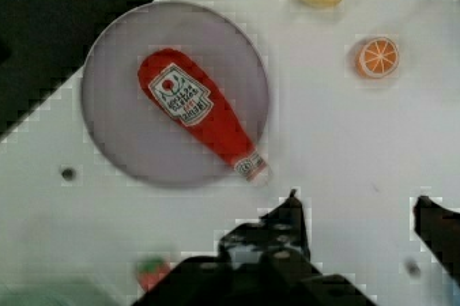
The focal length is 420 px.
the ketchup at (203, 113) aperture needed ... 5.8 cm
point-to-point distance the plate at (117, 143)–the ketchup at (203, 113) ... 13.3 cm
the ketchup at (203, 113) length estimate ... 20.4 cm
